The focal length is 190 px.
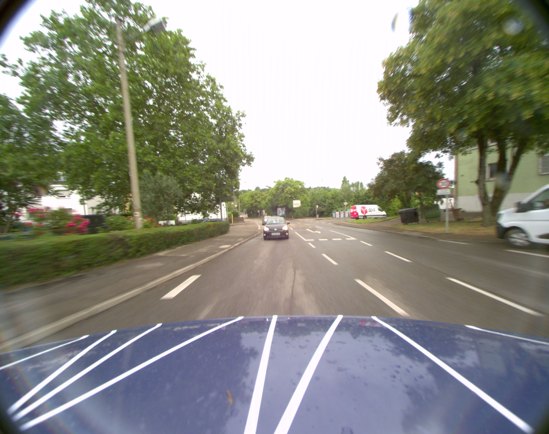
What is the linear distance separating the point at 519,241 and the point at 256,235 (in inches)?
542

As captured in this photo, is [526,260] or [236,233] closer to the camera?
[526,260]

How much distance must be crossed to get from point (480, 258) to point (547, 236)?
6.82 feet

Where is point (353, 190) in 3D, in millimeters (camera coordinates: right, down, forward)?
(21478, -7927, 53135)

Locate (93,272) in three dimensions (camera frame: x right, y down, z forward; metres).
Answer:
(-5.52, 1.61, 5.84)

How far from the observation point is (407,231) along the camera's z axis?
14.1 metres

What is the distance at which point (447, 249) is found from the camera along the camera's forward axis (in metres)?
7.73

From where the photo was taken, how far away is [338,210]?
144ft

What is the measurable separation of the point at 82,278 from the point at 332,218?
40888mm

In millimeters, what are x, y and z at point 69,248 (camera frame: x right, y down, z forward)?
(-5481, 766, 5123)

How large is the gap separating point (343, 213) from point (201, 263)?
1630 inches

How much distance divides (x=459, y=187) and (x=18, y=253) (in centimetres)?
2709

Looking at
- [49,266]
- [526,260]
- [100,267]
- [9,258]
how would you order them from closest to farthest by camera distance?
[9,258] < [49,266] < [100,267] < [526,260]

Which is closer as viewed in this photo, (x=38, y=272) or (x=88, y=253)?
(x=38, y=272)

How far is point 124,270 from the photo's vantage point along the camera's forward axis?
6.17 metres

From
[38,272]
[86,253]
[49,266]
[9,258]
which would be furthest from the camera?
[86,253]

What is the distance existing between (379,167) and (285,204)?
3777cm

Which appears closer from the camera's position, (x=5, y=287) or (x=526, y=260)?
(x=5, y=287)

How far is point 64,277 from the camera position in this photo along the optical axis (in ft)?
17.3

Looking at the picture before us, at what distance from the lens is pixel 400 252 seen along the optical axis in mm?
7658

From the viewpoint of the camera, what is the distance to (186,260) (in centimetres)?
757

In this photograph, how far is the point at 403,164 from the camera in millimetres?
15846

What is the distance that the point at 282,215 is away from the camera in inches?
2389
